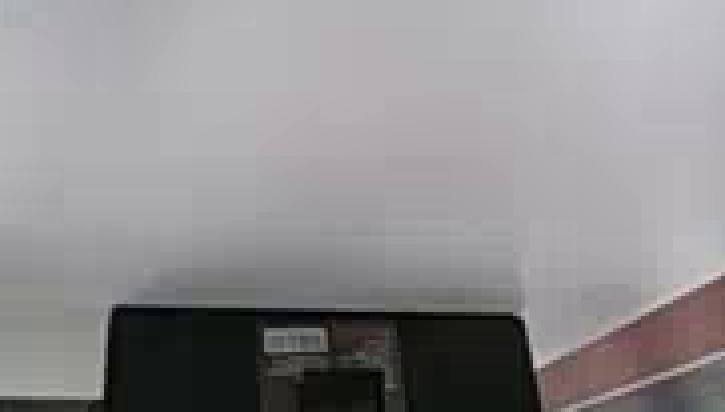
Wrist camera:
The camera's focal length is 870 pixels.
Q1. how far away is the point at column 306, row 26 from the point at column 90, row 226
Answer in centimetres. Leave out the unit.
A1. 22.4

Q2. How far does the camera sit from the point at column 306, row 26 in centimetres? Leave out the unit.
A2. 34.6

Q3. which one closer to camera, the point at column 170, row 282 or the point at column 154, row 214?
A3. point at column 154, row 214

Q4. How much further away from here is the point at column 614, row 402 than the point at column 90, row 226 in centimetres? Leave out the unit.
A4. 447.2

